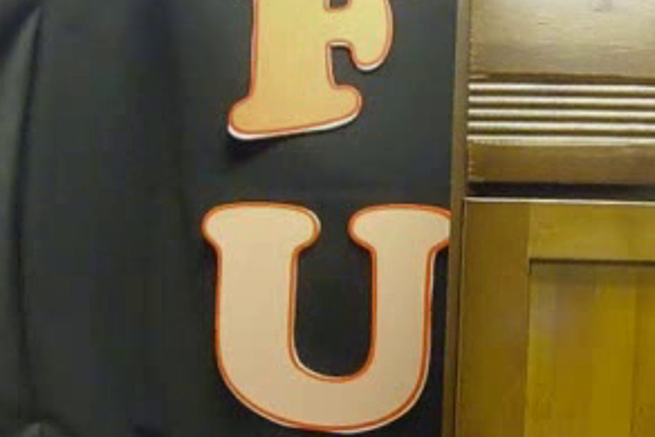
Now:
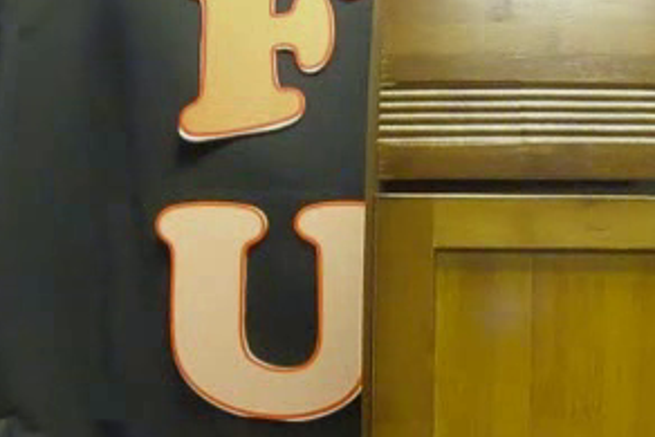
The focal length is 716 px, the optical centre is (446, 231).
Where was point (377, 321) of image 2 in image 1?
[460, 335]
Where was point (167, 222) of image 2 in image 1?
[213, 224]
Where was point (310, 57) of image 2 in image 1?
[367, 53]
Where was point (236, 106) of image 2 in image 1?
[289, 104]
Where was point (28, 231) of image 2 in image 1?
[69, 230]
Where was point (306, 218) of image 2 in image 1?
[361, 222]
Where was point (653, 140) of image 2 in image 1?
out of view
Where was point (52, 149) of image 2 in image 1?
[96, 144]
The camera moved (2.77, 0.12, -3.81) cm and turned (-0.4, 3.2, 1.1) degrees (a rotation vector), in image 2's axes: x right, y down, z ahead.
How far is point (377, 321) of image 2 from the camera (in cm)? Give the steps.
Match in image 1: (460, 335)
Lens distortion: too large to triangulate
Depth by eye ≈ 38.0 cm
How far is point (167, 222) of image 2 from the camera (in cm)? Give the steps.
Match in image 1: (213, 224)
Lens distortion: too large to triangulate
Depth by eye ≈ 93.1 cm
